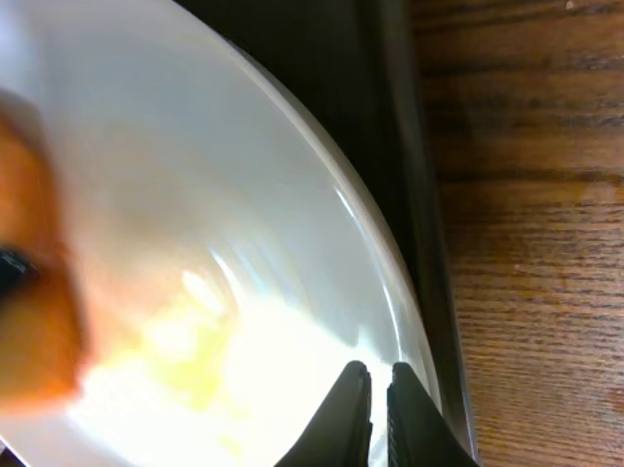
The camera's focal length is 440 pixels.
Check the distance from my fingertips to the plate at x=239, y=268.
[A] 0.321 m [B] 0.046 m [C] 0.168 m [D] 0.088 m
B
